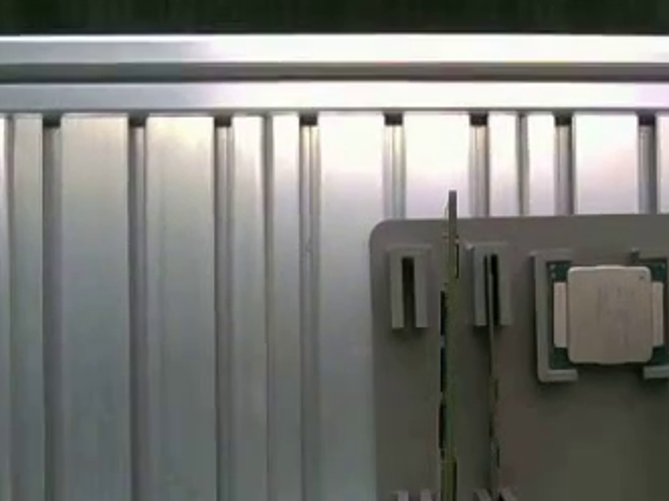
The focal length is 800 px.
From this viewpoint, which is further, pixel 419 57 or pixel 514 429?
pixel 419 57

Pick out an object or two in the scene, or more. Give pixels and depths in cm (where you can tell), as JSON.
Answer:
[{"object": "silver processor chip", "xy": [605, 318], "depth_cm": 34.2}, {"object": "ribbed metal table", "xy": [126, 431], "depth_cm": 37.1}, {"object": "grey fixture", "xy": [611, 473], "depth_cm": 34.8}, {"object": "ram", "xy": [453, 415]}]

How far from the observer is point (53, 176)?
389 millimetres

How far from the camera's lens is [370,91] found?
38.1cm

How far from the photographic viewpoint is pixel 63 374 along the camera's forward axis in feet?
1.232

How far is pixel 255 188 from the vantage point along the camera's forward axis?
1.244ft

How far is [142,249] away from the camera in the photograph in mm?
381

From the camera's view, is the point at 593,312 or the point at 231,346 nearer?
the point at 593,312

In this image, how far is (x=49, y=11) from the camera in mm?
1280

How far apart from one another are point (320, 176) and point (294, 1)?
37.47 inches

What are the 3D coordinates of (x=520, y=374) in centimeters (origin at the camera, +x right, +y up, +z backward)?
(8.5, -5.7, -35.4)

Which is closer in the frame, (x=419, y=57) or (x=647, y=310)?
(x=647, y=310)

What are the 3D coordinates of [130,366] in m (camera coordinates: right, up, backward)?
(-0.094, -0.054, -0.374)

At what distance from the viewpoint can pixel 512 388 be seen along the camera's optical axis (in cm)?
35.4

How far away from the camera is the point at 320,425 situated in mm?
365

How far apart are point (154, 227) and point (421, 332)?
5.23 inches

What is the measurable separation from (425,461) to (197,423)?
107mm

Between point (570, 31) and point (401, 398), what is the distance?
1028mm
